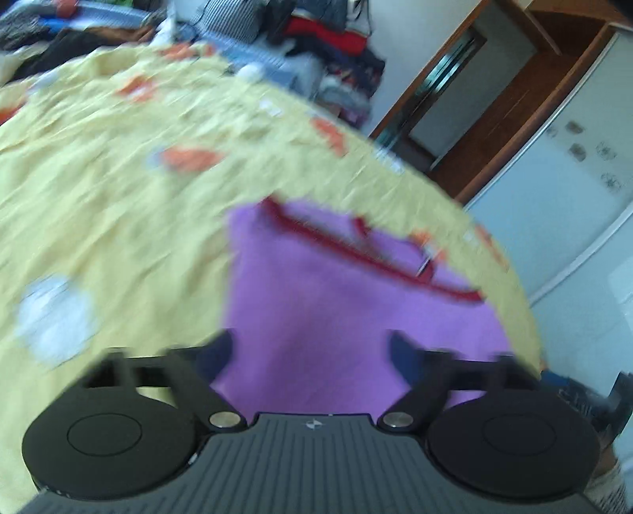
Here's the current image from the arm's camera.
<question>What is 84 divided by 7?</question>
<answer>12</answer>
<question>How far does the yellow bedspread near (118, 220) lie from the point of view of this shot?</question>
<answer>22.3 centimeters</answer>
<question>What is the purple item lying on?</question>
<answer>It is lying on the yellow patterned bedspread.</answer>
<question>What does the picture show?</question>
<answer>A blurry, tilted view past a black gripper shows a purple garment with dark red trim on a yellow patterned bedspread, with piled clothes and a pale cabinet behind.</answer>
